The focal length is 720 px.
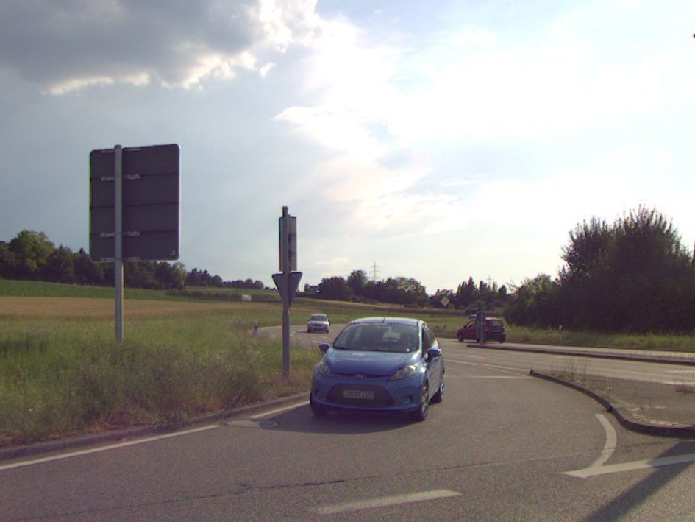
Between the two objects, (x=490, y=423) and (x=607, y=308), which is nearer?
(x=490, y=423)

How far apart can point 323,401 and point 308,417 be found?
3.44ft

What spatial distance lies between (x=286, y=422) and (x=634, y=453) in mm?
4160

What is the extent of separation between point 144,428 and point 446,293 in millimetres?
54674

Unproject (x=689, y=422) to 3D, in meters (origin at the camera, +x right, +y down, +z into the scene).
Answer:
(4.46, 2.05, 9.98)

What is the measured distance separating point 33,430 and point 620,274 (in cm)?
5194

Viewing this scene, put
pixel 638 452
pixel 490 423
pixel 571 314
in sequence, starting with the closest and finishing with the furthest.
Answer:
pixel 638 452 < pixel 490 423 < pixel 571 314

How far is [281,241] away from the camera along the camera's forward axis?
15.1m

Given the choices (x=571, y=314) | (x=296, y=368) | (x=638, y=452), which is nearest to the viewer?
(x=638, y=452)

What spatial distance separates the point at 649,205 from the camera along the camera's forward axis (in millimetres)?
55985

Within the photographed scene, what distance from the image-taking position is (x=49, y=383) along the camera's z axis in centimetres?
1037

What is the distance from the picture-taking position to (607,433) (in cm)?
951

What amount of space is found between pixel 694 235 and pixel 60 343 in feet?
163

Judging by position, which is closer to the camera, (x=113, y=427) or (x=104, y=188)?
(x=113, y=427)

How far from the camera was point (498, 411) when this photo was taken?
36.3 ft

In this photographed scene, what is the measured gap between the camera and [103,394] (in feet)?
28.8

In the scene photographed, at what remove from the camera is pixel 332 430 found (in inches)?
356

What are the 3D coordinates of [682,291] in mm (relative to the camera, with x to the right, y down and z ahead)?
(22010, 2029, 50936)

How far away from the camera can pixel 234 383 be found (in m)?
11.2

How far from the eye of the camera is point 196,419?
31.4 ft

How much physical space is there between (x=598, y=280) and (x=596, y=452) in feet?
165

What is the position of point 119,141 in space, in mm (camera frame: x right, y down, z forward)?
(-5211, -2619, 16240)

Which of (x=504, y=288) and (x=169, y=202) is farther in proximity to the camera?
(x=504, y=288)
